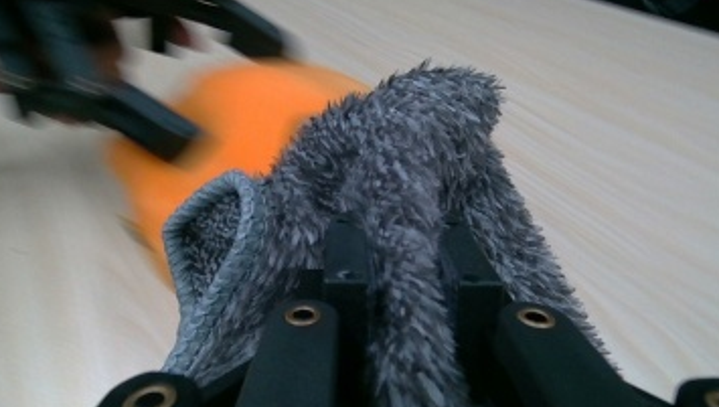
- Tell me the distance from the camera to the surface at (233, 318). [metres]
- 0.086 meters
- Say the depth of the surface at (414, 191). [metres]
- 0.088 meters
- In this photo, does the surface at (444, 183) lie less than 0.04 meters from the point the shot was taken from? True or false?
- false
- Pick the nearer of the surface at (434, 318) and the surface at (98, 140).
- the surface at (434, 318)
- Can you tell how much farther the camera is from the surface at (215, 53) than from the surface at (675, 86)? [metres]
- 0.077 meters
